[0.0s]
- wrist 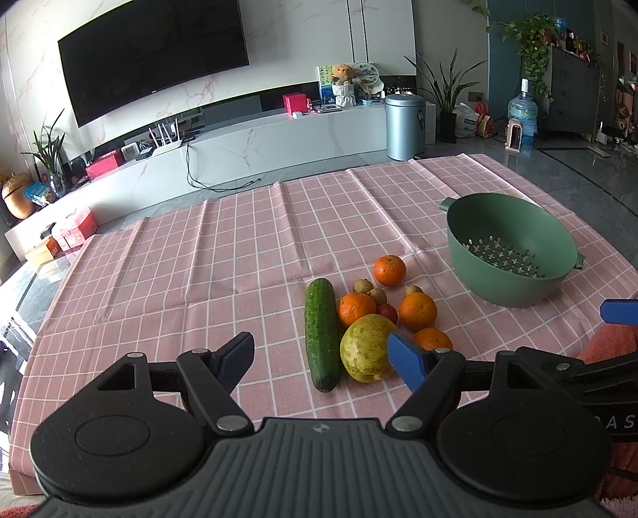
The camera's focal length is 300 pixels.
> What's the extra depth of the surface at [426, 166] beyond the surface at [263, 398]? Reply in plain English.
About 38.8 centimeters further away.
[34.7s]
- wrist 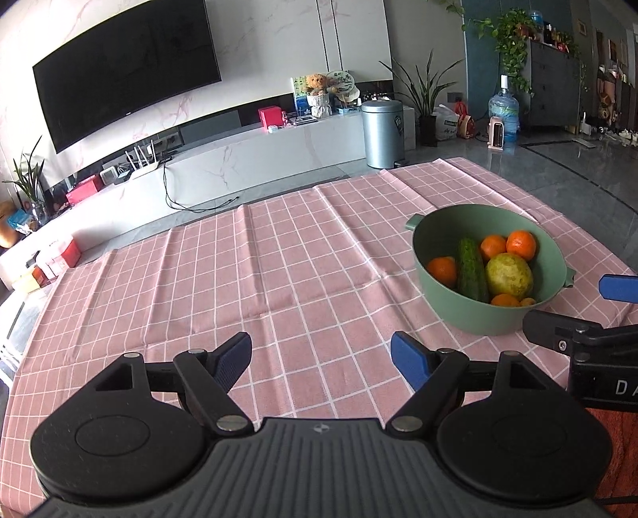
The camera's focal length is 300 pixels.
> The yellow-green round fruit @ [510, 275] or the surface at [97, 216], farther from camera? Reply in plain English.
It's the surface at [97, 216].
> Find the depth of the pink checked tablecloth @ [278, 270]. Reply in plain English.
Looks like 45.5 centimeters.
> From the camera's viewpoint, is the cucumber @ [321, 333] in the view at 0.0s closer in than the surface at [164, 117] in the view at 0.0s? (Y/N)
Y
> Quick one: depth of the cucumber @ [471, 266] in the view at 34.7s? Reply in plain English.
Roughly 32.9 centimeters.
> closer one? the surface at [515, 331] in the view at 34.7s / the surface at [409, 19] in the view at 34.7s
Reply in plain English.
That's the surface at [515, 331] in the view at 34.7s.
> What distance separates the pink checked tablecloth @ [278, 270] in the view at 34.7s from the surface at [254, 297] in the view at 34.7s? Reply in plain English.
Estimated: 6.4 centimeters.
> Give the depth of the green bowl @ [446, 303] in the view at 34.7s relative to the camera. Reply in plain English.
Close to 28.2 centimeters.
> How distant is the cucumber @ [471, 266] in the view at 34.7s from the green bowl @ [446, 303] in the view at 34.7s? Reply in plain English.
The distance is about 8.2 centimeters.
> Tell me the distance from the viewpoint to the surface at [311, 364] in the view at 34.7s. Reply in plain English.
Somewhere near 31.9 centimeters.
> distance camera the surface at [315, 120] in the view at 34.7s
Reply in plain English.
The surface at [315, 120] in the view at 34.7s sits about 169.0 centimeters away.
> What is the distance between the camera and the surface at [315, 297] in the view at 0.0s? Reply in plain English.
35.0 centimeters.
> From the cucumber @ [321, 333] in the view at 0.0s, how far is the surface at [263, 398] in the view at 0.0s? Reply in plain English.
approx 9.6 centimeters
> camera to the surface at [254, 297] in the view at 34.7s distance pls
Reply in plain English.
It's roughly 41.0 centimeters from the lens.
